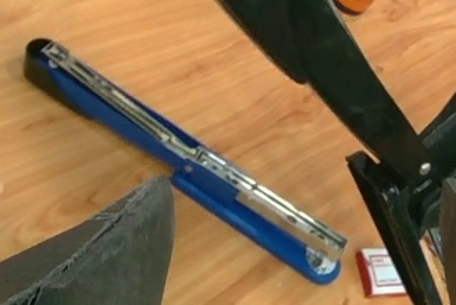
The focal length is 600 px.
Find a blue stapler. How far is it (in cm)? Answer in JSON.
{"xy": [245, 204], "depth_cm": 46.0}
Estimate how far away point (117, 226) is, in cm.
10.5
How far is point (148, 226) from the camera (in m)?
0.122
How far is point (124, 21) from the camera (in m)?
0.518
